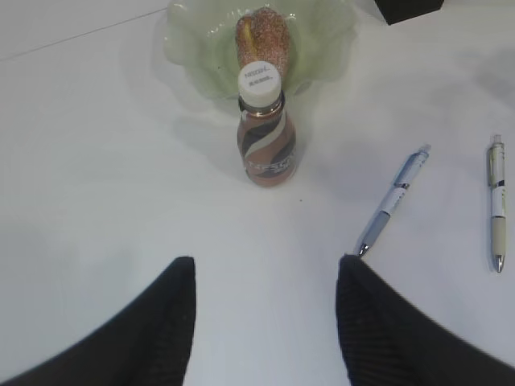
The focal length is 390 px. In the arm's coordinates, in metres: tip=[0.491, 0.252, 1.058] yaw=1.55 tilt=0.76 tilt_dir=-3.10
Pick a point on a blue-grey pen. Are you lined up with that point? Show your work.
Blue-grey pen: pixel (419, 157)
Going straight down, the gripper lands at: (280, 323)
Gap right in the image ≈ 0.153 m
Gap up in the image ≈ 0.169 m
Image right, in the arm's axes = (cos(yaw), sin(yaw)) = (cos(1.55), sin(1.55)) = (0.021, 1.000)
Image up, in the arm's axes = (-sin(yaw), cos(yaw)) = (-1.000, 0.021)
Move = gap right × image right + gap up × image up = 0.153 × (0.021, 1.000) + 0.169 × (-1.000, 0.021) = (-0.166, 0.157) m
New position = tip + move = (0.491, 0.252) + (-0.166, 0.157) = (0.325, 0.409) m
Length of the move = √((-0.166)² + 0.157²) = 0.228 m
Lined up (within 0.02 m)? 0.228 ≥ 0.02, so no
